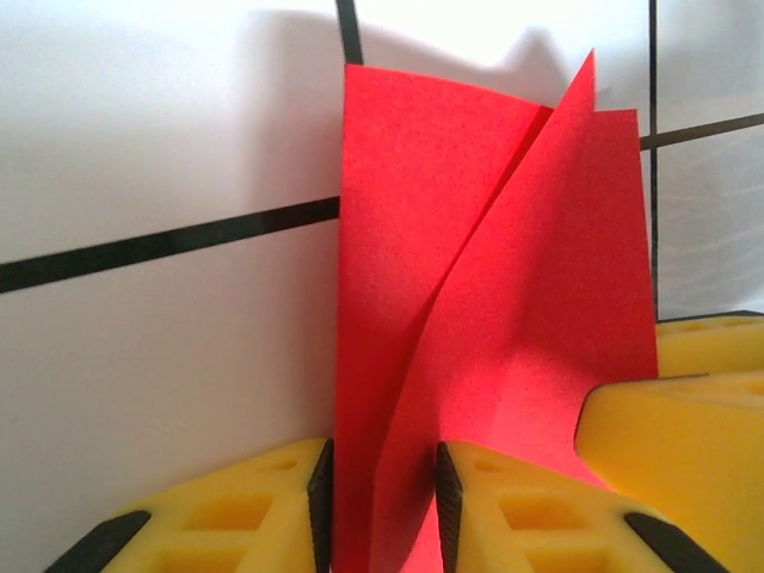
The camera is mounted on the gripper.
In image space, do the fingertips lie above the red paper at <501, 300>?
No
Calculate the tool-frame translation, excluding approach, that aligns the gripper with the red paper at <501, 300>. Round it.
Right by 1 in, then up by 1 in
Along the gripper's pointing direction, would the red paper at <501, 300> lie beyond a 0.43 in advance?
Yes
